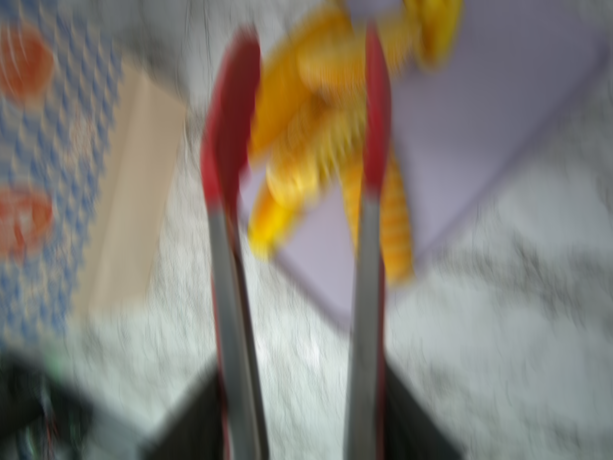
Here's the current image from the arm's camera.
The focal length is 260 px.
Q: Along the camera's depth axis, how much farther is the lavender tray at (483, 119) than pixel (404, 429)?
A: Around 20.2 centimeters deeper.
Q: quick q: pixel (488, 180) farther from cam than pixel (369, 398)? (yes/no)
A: yes
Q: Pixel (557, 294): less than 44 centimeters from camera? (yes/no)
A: yes
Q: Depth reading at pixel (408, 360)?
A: Looks like 28.8 centimeters.
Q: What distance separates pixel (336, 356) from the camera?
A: About 30.6 centimeters from the camera.
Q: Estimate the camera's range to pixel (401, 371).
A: I'd estimate 28.9 centimeters.
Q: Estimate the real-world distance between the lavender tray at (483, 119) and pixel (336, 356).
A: It comes to 29.4 centimeters.
